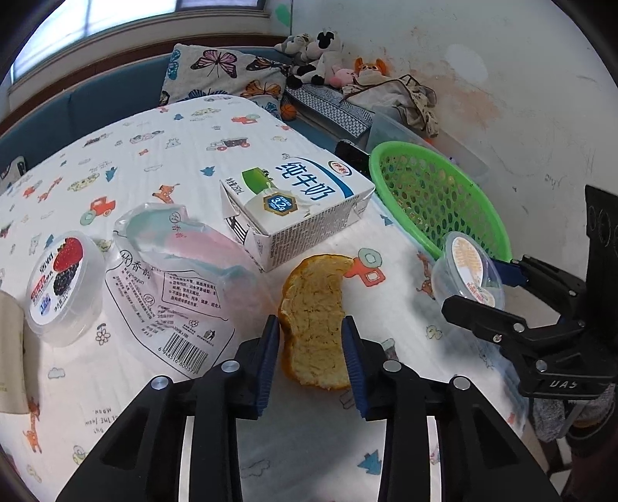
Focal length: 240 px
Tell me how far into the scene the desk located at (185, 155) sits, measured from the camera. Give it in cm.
Looks like 23.1cm.
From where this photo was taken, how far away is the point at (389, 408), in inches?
Around 2.5in.
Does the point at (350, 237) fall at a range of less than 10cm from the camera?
No
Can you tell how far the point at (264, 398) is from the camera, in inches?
I'd say 2.9in.
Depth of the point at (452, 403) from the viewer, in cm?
I'd say 5.5cm.
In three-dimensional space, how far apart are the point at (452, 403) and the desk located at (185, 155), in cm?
Just about 30.9cm.
